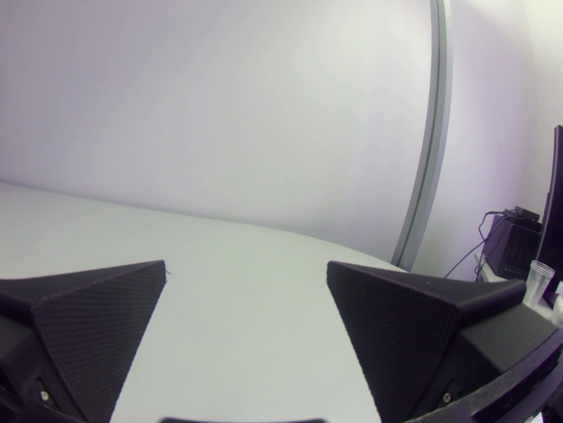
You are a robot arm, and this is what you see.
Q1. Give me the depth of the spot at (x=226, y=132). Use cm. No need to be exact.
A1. about 73 cm

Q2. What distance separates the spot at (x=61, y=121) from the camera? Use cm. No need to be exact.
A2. about 60 cm

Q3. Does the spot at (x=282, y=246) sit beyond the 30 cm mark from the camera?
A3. yes

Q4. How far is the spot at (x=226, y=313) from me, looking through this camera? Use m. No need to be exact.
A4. about 0.37 m

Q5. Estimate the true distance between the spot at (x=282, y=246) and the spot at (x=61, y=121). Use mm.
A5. about 788 mm

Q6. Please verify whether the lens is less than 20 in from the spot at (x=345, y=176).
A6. no

